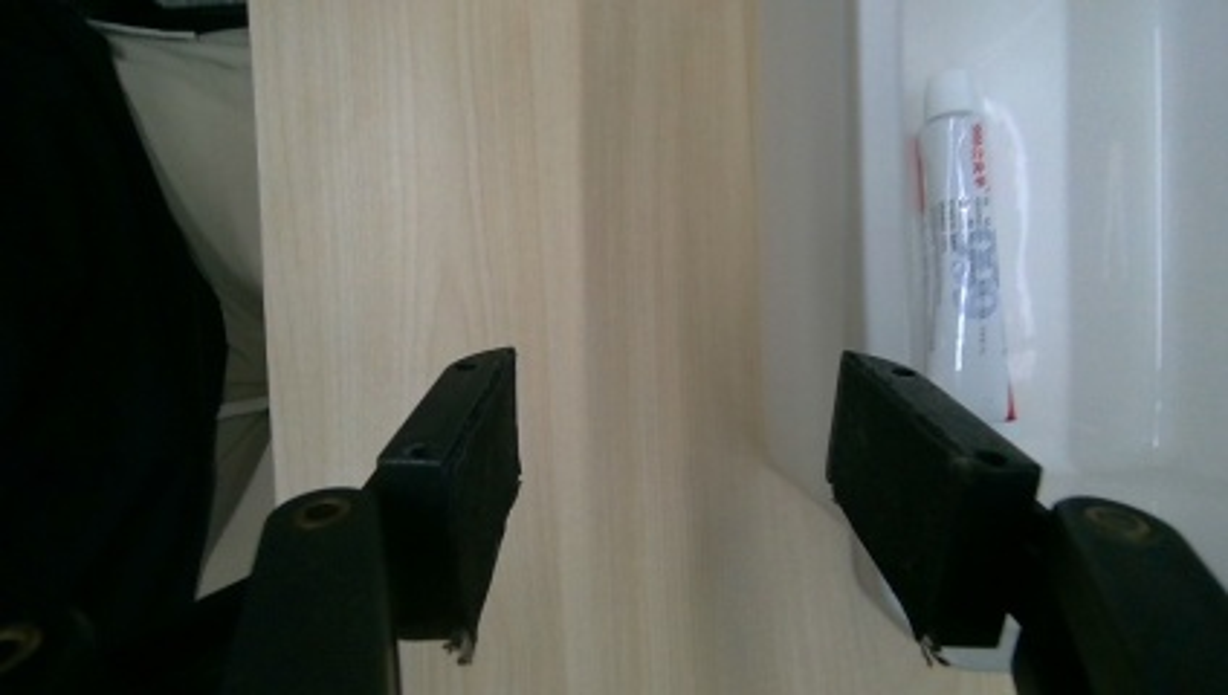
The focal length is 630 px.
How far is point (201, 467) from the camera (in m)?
0.303
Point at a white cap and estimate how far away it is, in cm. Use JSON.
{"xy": [948, 91], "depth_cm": 23.7}
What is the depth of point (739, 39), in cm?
23.9
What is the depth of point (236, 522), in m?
0.323
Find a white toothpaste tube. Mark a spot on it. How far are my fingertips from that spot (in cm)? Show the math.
Where the fingertips would meet: pixel (662, 383), depth ≈ 11.2 cm
White toothpaste tube: pixel (965, 363), depth ≈ 22.8 cm
Ahead = object depth - fingertip depth = 22.8 - 11.2 = 11.6 cm
Right of the fingertips ≈ 11.9 cm
Down from the fingertips ≈ -0.1 cm
Distance = √(ahead² + right² + down²) = √(11.6² + 11.9² + (-0.1)²) = 16.6 cm
